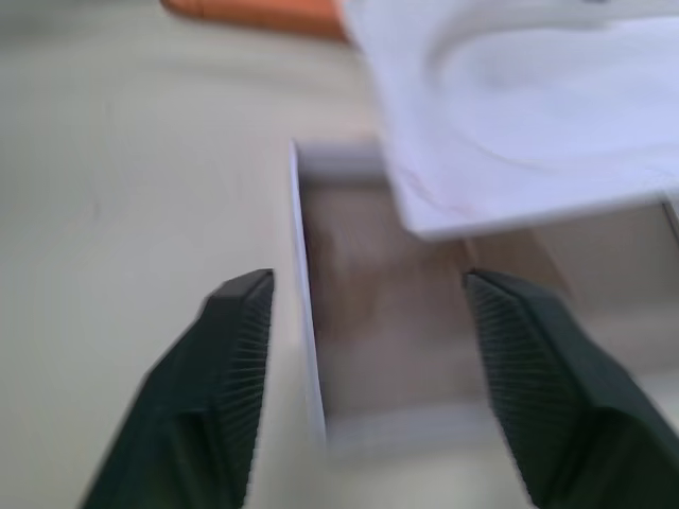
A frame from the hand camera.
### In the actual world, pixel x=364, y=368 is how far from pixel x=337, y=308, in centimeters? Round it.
Close to 2 cm.

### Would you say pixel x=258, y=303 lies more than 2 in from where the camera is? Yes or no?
yes

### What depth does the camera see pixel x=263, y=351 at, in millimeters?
Around 83 mm.

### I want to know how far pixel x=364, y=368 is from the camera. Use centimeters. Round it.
13 cm or so.

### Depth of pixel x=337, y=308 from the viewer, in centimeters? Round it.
14 cm from the camera.

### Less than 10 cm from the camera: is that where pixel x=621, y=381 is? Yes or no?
yes

